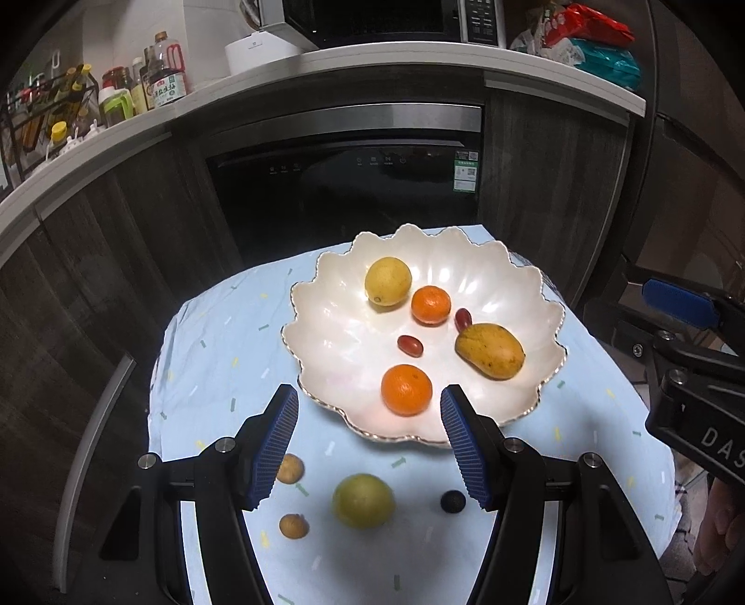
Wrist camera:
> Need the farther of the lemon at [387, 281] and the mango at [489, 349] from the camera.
The lemon.
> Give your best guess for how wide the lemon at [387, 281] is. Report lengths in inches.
2 in.
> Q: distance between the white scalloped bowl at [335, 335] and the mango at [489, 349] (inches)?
6 in.
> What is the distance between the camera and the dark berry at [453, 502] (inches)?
7 in.
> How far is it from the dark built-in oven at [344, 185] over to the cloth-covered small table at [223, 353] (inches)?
15 in.
